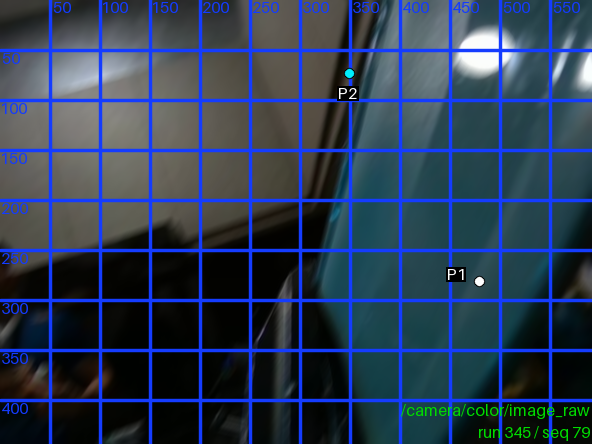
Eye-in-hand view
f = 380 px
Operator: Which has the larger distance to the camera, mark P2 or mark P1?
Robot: mark P2
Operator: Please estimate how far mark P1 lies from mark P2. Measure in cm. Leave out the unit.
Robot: 78.4
